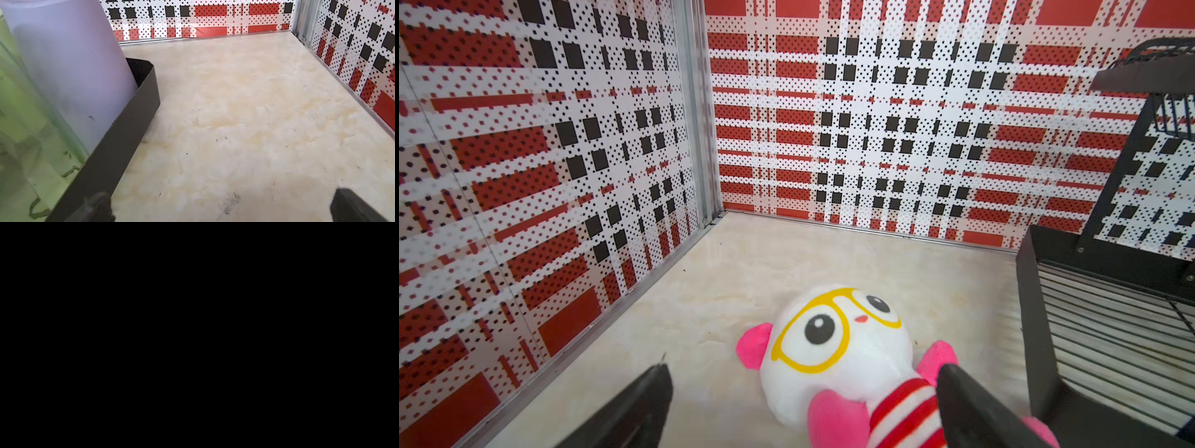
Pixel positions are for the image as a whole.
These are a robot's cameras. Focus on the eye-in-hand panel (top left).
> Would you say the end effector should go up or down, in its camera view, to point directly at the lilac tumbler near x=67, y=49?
up
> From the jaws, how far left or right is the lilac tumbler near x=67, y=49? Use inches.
left: 4.4
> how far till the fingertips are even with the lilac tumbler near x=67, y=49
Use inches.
3.7
